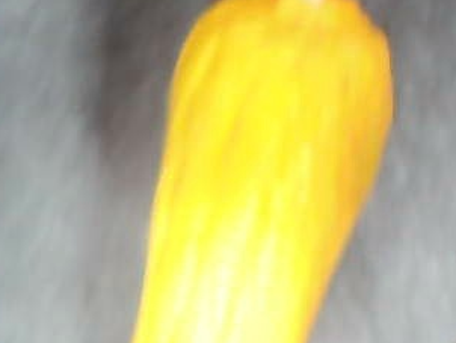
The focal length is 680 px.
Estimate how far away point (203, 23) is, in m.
0.13
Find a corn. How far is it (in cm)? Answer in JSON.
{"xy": [252, 257], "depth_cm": 12.4}
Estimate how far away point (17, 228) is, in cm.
18.5
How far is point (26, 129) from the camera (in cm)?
17.5
